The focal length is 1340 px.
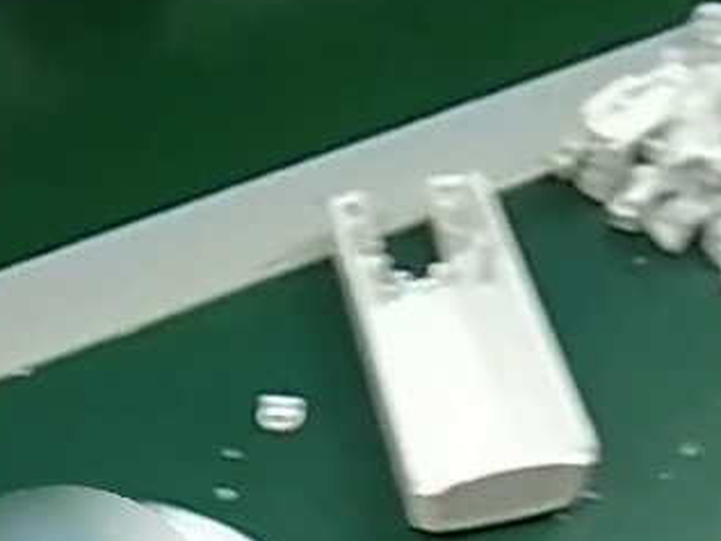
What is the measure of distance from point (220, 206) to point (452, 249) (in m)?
0.07

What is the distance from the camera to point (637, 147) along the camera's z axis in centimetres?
40.6

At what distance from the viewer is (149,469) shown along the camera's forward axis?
1.173 feet

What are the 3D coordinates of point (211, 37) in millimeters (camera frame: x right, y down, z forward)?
(-166, -258, 1485)

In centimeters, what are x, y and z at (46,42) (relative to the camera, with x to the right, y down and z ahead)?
(-30.8, -22.4, 130.4)

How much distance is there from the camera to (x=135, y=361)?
0.38 m

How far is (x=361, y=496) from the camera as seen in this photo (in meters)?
0.35

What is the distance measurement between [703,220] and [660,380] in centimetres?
5.5

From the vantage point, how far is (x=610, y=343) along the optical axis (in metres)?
0.38

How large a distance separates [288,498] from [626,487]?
88mm

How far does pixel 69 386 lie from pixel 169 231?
6.5 centimetres

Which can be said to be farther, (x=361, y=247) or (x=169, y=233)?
(x=169, y=233)

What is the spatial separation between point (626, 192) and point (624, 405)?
0.07 meters

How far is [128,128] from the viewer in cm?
144.8

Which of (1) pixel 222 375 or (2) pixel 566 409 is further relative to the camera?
(1) pixel 222 375

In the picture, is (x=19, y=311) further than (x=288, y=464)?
Yes

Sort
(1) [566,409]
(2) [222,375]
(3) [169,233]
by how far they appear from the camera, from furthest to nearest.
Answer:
(3) [169,233], (2) [222,375], (1) [566,409]

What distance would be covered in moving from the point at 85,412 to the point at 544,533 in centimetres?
13.0

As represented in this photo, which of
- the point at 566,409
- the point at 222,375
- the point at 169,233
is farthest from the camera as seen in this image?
the point at 169,233

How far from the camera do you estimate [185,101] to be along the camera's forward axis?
1494mm

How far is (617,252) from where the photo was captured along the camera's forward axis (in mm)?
401

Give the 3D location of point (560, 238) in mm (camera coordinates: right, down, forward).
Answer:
(59, -9, 403)

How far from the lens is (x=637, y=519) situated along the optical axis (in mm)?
346
